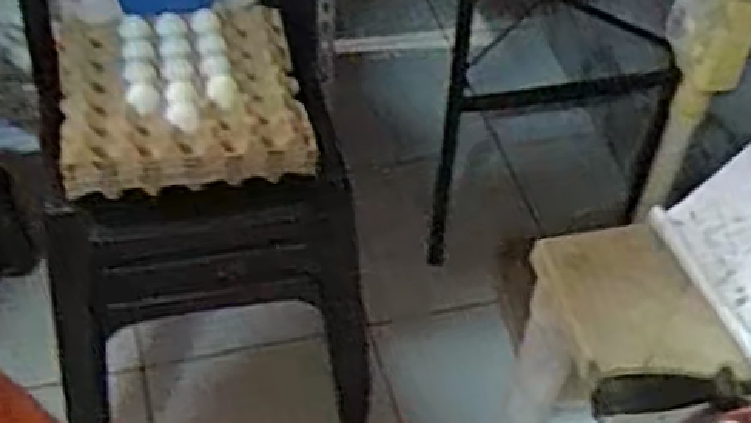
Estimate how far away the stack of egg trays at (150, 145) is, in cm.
128.1
